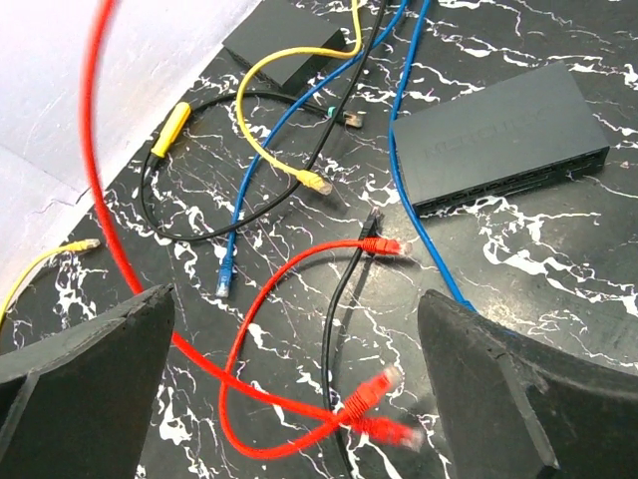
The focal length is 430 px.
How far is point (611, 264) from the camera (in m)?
0.322
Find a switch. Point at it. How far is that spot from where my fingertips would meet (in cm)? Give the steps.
Where the fingertips would meet: at (294, 295), depth ≈ 14.9 cm
Switch: at (498, 135), depth ≈ 37.4 cm
Ahead = object depth - fingertip depth = 37.4 - 14.9 = 22.5 cm
Right of the fingertips ≈ 17.5 cm
Down from the fingertips ≈ -11.2 cm
Distance = sqrt(ahead^2 + right^2 + down^2) = sqrt(22.5^2 + 17.5^2 + (-11.2)^2) = 30.6 cm
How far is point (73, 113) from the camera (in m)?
0.573
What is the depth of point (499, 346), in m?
0.093
